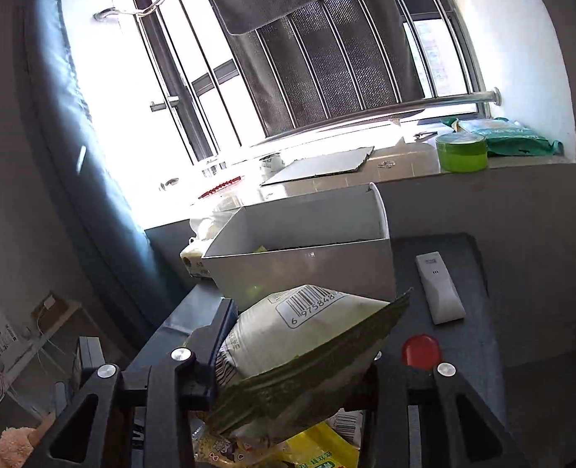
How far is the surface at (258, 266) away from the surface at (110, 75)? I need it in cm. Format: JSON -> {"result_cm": 92.3}
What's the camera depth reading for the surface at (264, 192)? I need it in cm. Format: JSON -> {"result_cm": 60.7}
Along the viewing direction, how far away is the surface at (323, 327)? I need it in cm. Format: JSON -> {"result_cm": 8.1}
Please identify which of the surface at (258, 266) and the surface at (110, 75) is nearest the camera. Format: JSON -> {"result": "surface at (258, 266)"}
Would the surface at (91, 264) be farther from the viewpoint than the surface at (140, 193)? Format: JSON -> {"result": false}
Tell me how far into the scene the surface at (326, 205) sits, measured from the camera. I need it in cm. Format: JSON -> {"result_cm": 48.4}
